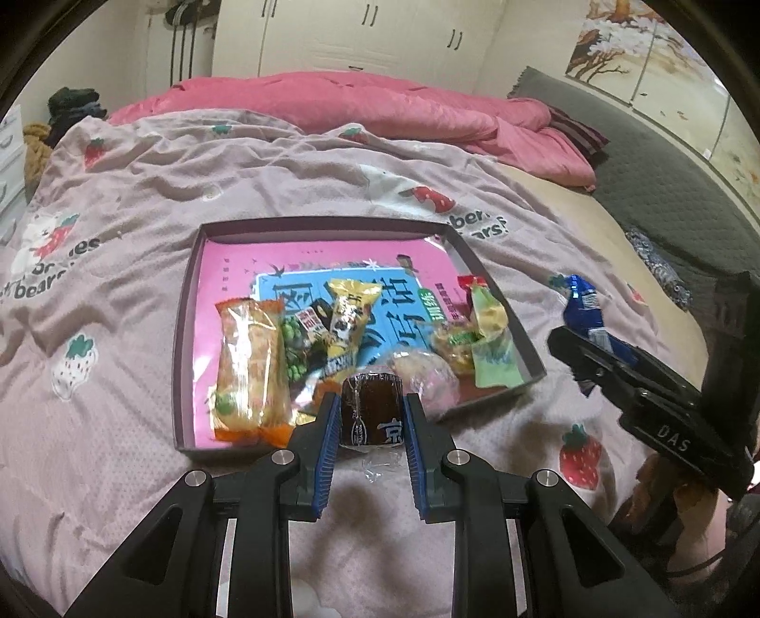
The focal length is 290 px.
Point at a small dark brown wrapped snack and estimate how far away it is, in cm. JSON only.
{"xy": [371, 409], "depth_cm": 10.6}
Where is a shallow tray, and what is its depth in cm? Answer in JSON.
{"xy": [188, 304], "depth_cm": 20.7}
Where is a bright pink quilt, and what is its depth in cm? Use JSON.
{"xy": [356, 105], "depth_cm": 56.0}
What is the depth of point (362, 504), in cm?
17.0
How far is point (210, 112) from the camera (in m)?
0.39
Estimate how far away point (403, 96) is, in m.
0.65
